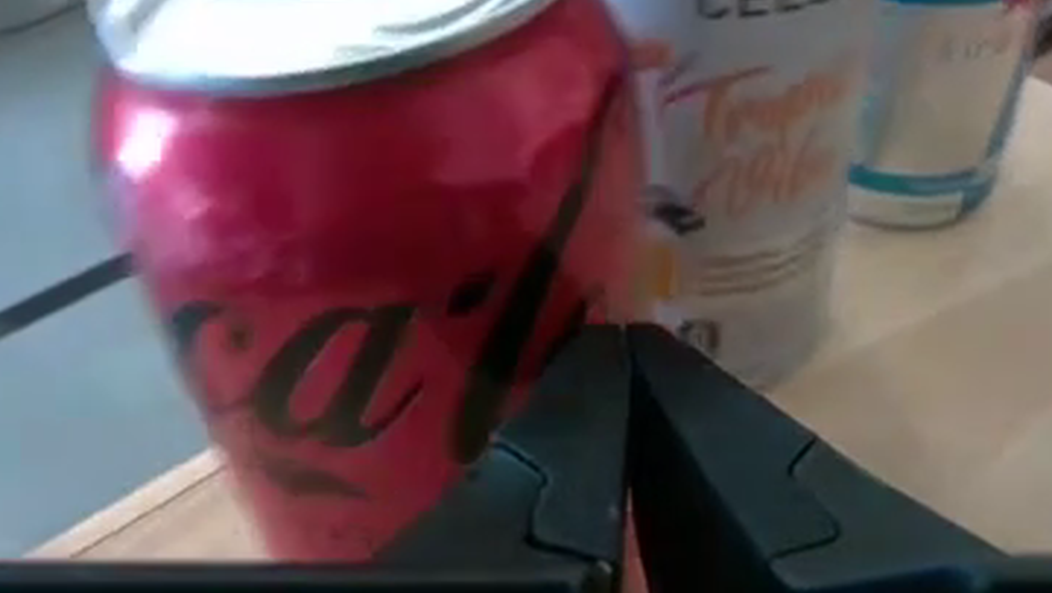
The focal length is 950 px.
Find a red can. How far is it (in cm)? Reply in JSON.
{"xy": [369, 118], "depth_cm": 8.7}
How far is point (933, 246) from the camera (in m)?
0.236
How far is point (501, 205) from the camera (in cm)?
9.2
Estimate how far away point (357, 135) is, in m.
0.087
